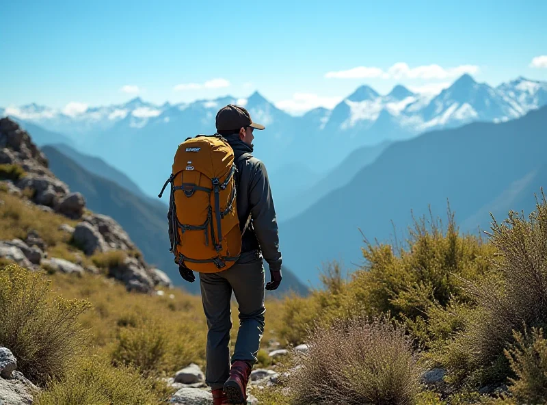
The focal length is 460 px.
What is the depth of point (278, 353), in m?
8.273
